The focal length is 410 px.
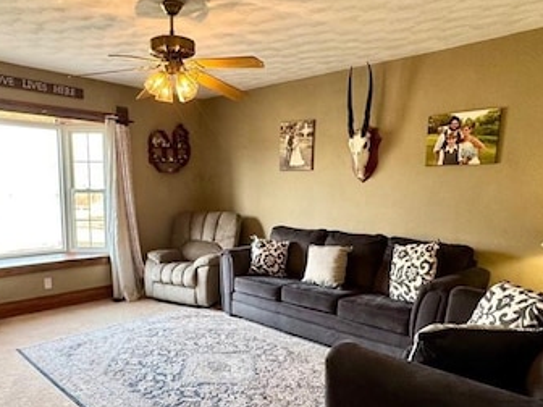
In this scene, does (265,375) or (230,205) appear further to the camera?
(230,205)

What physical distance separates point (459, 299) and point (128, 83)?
3.98m

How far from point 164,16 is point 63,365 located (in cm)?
256

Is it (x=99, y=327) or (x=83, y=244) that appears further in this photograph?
(x=83, y=244)

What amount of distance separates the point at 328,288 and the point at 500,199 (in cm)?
149

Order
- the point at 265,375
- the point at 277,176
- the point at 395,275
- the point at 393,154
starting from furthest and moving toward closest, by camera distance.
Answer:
1. the point at 277,176
2. the point at 393,154
3. the point at 395,275
4. the point at 265,375

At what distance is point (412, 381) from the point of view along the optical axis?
4.67 feet

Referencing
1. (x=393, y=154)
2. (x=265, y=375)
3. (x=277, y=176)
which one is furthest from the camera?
(x=277, y=176)

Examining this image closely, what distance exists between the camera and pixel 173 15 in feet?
8.88

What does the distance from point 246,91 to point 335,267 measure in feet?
8.40

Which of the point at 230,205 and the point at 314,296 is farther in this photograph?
the point at 230,205

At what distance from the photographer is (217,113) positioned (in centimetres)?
554

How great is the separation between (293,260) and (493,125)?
2004mm

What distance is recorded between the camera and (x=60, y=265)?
427 cm

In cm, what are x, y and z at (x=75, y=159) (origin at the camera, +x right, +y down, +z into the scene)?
(-229, -50, 464)

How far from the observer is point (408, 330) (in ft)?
9.98

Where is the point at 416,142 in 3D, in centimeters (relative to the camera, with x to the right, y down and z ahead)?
(125, -50, 404)

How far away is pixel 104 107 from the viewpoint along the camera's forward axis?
4602 mm

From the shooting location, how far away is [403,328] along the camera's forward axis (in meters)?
3.06

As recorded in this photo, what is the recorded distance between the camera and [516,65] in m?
3.58

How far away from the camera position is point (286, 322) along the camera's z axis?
3.66 meters

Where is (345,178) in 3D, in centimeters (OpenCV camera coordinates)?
(71, -22, 447)

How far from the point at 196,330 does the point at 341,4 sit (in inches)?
107
